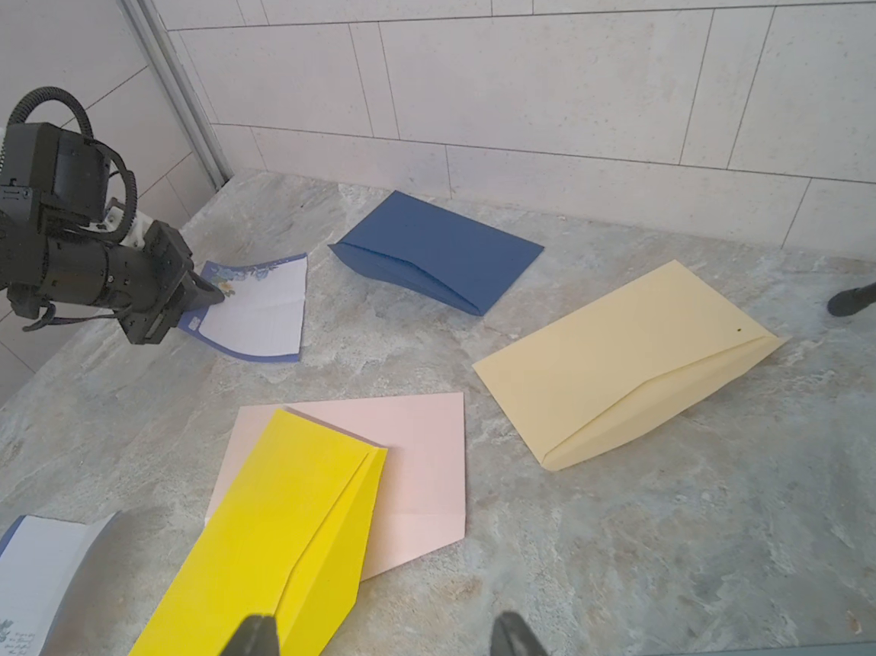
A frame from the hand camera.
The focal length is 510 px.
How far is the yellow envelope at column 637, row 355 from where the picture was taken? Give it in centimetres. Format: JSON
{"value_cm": 44.4}
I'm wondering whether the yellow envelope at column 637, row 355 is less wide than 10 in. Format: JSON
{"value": true}
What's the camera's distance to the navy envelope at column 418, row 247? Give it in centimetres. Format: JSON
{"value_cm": 59.9}
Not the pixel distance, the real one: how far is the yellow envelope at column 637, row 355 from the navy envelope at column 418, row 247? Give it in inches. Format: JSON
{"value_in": 10.3}
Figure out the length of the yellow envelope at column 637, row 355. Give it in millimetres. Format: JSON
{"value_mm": 221}
